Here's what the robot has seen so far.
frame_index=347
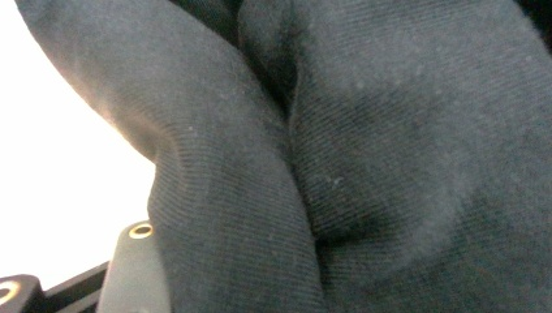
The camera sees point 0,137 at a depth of 28.3 cm.
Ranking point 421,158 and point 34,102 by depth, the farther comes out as point 34,102.
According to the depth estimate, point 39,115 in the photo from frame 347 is 29.8 cm from the camera.
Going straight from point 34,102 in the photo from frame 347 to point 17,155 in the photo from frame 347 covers 6.5 cm.
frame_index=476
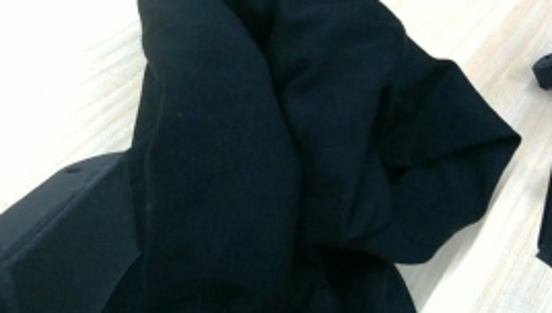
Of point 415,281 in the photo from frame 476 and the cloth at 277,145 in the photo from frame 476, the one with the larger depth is point 415,281 in the photo from frame 476.
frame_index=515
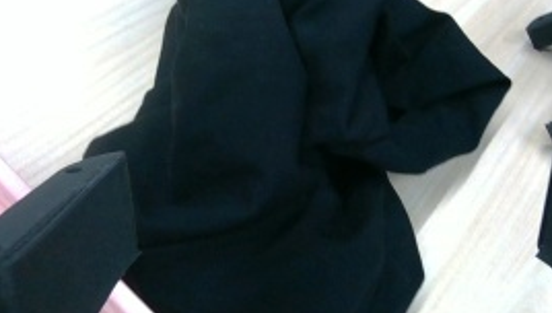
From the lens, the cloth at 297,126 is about 16.7 cm away.
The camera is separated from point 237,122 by 16.3 cm.
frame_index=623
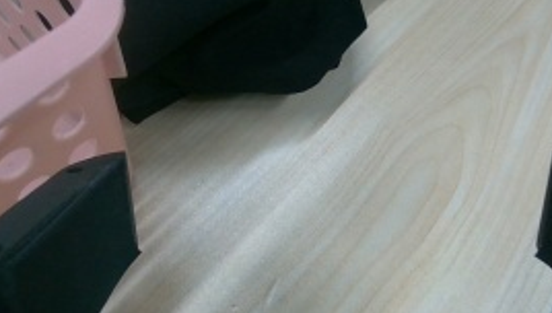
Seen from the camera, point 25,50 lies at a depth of 8.4 cm.
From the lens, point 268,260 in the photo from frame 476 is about 14.0 cm away.
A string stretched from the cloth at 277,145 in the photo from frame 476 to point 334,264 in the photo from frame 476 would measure 5.3 cm.
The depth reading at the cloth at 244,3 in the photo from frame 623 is 13.6 cm.
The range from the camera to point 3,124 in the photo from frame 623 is 7.9 cm.
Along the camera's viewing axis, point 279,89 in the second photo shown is 17.6 cm out.
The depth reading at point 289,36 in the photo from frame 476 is 17.7 cm.
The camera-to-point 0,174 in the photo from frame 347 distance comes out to 26.6 cm.
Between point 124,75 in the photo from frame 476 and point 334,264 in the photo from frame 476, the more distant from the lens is point 124,75 in the photo from frame 476.
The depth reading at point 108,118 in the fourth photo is 12.5 cm.
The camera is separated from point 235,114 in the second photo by 15.5 cm.
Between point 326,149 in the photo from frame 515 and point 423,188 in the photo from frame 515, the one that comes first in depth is point 326,149 in the photo from frame 515.
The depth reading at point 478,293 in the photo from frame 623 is 15.4 cm.
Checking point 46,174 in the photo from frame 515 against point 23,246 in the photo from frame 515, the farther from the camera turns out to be point 46,174 in the photo from frame 515.
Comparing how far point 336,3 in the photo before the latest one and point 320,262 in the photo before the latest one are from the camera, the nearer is point 320,262 in the photo before the latest one.
